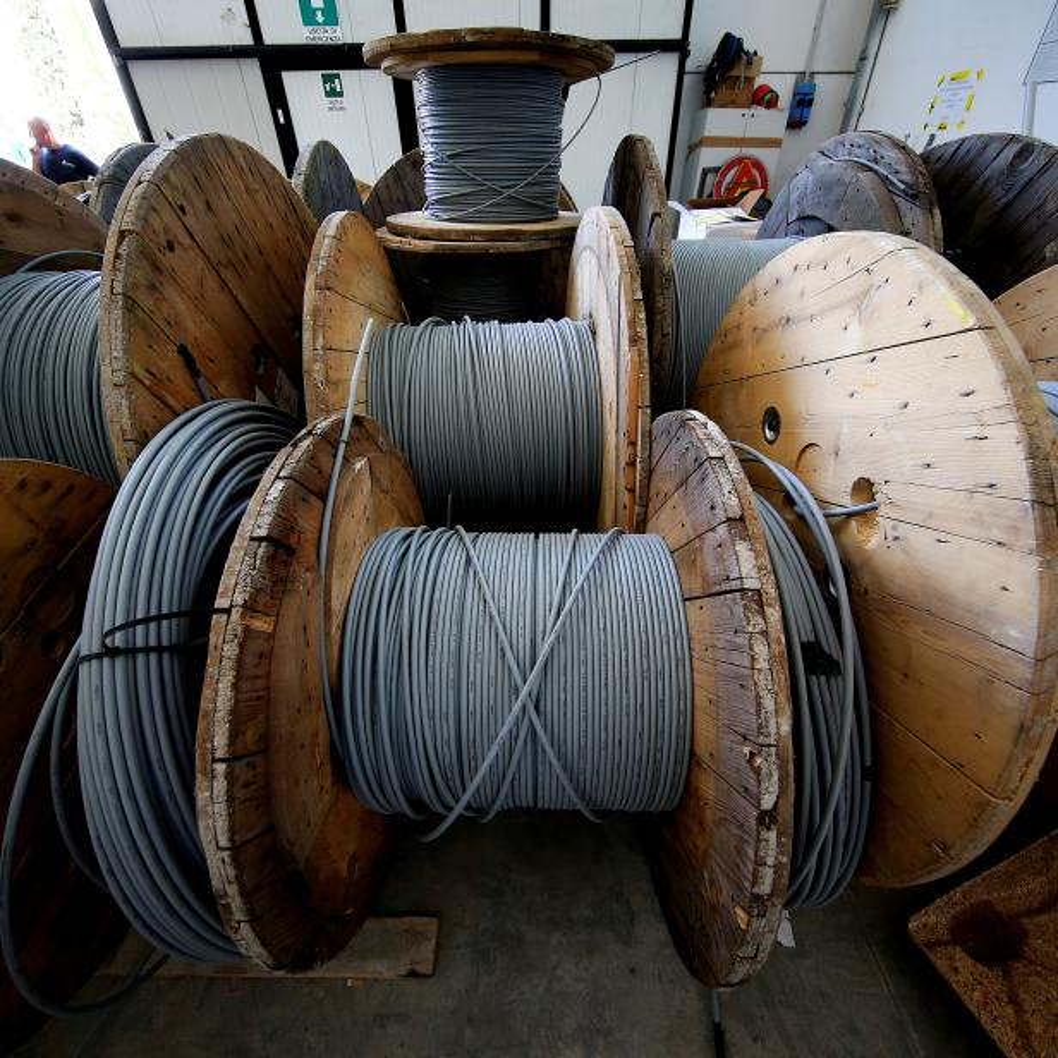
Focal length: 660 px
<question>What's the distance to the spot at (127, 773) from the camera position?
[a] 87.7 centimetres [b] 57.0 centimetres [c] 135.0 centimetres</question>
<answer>[a] 87.7 centimetres</answer>
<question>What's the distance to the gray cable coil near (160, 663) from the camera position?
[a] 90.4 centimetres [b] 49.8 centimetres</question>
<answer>[a] 90.4 centimetres</answer>
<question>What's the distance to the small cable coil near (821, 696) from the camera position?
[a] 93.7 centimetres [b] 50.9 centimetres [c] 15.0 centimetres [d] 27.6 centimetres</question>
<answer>[a] 93.7 centimetres</answer>
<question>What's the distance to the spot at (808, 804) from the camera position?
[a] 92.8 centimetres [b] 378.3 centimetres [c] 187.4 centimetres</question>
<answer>[a] 92.8 centimetres</answer>
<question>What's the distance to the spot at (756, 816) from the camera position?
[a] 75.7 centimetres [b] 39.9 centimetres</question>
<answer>[a] 75.7 centimetres</answer>
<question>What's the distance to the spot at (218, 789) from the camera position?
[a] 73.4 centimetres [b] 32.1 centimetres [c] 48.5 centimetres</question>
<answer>[a] 73.4 centimetres</answer>
